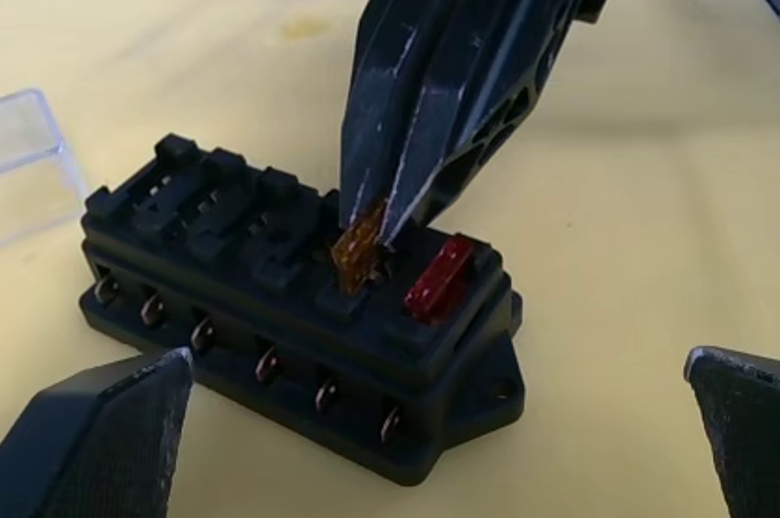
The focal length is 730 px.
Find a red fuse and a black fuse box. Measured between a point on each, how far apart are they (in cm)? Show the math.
Red fuse: at (434, 296), depth ≈ 12.9 cm
Black fuse box: at (208, 248), depth ≈ 14.8 cm
Gap in the image plane ≈ 4.5 cm
Depth gap = 14.8 − 12.9 = 1.9 cm
Straight-line distance = √(gap in the image plane² + depth gap²) = √(4.5² + 1.9²) = 4.9 cm
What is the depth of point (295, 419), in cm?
14.7
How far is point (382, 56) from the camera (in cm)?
12.4
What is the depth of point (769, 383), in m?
0.084
